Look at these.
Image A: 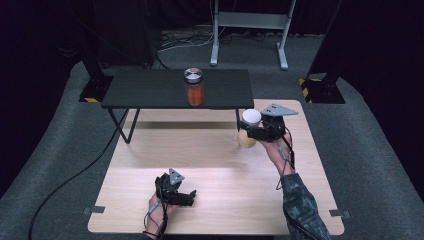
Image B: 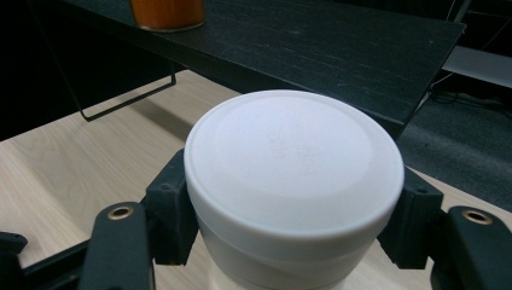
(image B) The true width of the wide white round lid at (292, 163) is 5.9 cm.
